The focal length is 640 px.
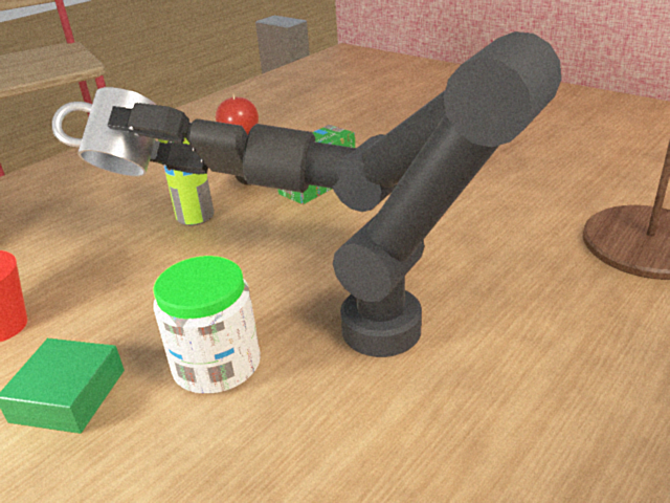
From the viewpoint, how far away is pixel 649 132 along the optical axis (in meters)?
1.034

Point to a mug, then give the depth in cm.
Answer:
[107,136], 69.7 cm

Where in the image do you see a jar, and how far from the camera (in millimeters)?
(206, 324), 560 millimeters

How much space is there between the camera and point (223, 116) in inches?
42.42

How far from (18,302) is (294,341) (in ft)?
1.002

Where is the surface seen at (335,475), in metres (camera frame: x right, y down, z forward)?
(0.000, 0.184, 0.525)

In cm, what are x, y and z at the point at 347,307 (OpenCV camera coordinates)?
(1.2, 5.7, 65.1)

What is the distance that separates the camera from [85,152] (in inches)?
28.92

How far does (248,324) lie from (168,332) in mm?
73

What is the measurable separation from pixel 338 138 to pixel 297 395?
0.434m

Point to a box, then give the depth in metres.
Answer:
(61, 385), 0.582 metres

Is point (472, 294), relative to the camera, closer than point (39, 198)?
Yes

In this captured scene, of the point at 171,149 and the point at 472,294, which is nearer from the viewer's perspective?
the point at 472,294

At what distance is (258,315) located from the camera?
0.704 metres

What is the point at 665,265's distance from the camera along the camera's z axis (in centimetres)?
71.1

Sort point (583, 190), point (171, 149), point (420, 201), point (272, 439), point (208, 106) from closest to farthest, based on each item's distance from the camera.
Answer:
1. point (420, 201)
2. point (272, 439)
3. point (171, 149)
4. point (583, 190)
5. point (208, 106)

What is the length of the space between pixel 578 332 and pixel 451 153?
277mm

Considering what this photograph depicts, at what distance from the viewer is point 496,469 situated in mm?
519

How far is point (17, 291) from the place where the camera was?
68.8cm

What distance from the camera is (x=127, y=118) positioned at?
0.685 m
